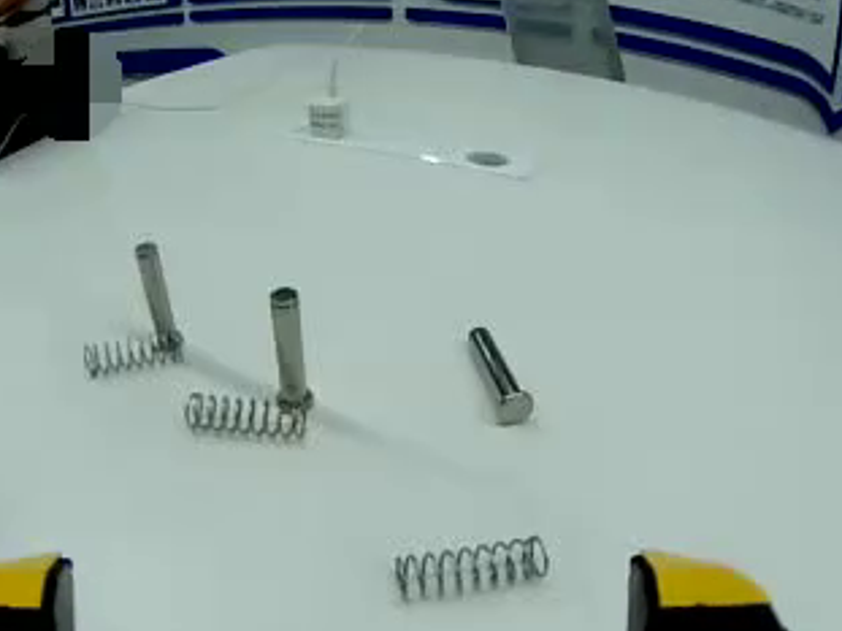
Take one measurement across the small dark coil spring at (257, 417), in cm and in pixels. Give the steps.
Real size: about 5.2 cm
Edge pixels: (184, 411), (303, 422)
Size in pixels = sqrt((303 - 184)^2 + (422 - 411)^2) = 120 px
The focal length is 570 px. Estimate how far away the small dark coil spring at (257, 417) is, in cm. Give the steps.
Distance from the camera = focal length * real size / size in pixels = 570 * 5.2 / 120 = 24.7 cm
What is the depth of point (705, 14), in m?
1.57
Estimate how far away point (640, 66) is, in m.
1.82
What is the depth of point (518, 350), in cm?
28.0
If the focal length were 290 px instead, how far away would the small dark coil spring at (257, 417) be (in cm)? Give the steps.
Distance from the camera = focal length * real size / size in pixels = 290 * 5.2 / 120 = 12.6 cm
